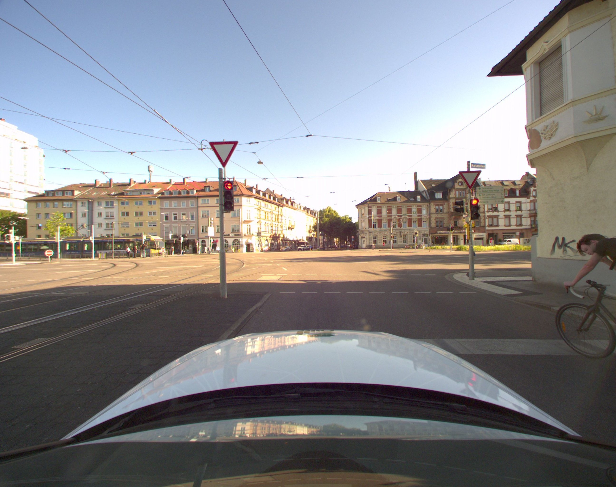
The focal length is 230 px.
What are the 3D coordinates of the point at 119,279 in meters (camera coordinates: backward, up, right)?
(-10.34, -1.64, -8.65)

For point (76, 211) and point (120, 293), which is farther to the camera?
point (76, 211)

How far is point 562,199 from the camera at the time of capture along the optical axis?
6.78m

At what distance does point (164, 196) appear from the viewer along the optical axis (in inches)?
2305

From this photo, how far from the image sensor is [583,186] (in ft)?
20.5

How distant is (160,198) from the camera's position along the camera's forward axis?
2295 inches

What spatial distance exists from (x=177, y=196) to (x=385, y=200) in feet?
171

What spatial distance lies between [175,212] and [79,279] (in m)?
53.9

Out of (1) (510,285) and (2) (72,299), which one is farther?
(1) (510,285)

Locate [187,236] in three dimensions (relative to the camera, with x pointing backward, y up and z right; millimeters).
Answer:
(-58264, 1302, -31590)

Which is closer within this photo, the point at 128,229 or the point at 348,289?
the point at 348,289

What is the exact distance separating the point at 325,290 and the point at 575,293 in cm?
530

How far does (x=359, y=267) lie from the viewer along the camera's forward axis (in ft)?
44.2

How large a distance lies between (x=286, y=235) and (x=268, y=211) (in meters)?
13.7

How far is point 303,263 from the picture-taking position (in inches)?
644

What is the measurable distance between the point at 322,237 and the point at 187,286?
57.5 meters

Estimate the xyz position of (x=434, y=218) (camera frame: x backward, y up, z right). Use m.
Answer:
(-57.23, 5.68, 30.38)

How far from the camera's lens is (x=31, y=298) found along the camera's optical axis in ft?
21.7

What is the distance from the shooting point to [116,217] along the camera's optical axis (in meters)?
58.5

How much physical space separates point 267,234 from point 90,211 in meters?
44.3

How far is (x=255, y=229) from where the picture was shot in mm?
60144

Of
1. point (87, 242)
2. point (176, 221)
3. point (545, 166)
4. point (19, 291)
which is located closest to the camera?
point (545, 166)

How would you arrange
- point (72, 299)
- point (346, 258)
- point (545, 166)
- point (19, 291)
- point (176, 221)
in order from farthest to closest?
point (176, 221) → point (346, 258) → point (19, 291) → point (545, 166) → point (72, 299)
